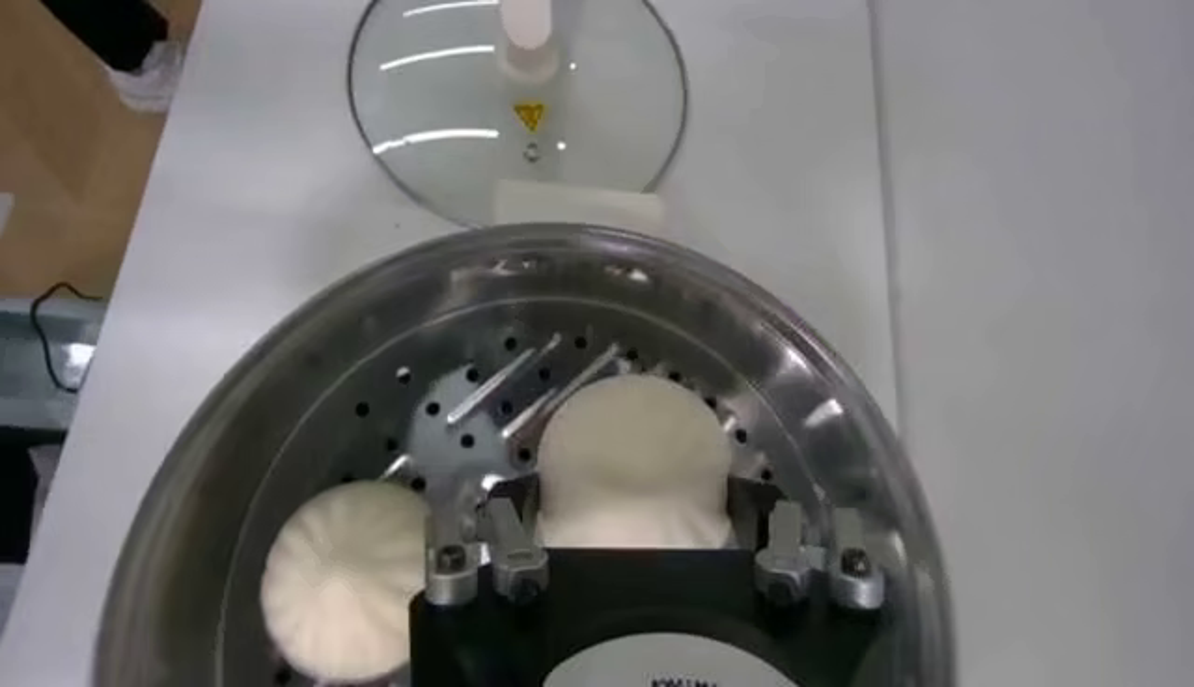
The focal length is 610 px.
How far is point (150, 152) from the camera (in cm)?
125.2
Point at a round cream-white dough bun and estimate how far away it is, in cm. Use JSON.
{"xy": [631, 445], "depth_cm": 22.9}
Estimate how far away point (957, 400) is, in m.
0.497
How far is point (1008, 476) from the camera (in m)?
0.485
